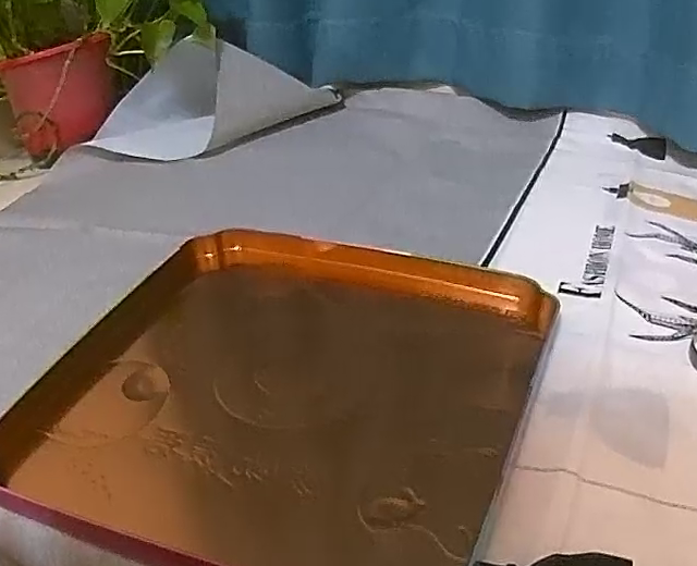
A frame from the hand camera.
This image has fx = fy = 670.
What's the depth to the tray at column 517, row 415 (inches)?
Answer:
12.0
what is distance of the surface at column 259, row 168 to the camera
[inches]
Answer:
25.5
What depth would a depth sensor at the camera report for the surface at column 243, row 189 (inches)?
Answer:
23.6
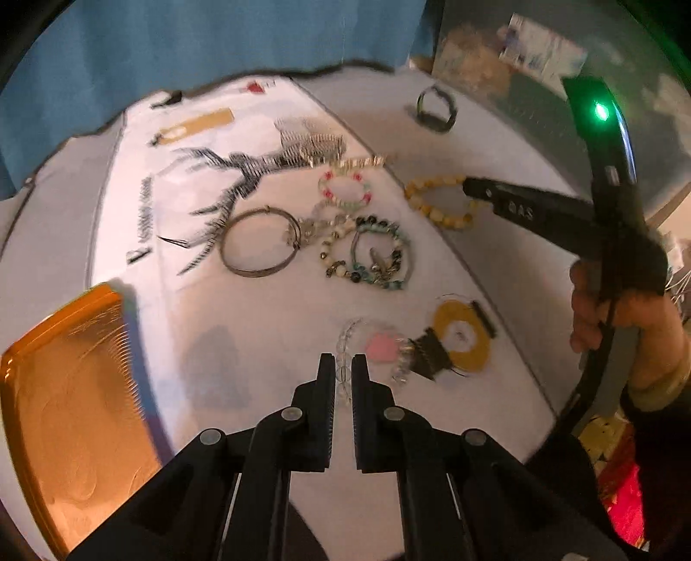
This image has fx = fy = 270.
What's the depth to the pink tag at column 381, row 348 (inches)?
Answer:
6.7
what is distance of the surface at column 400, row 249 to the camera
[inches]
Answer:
8.1
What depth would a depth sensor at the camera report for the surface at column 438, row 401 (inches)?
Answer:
6.2
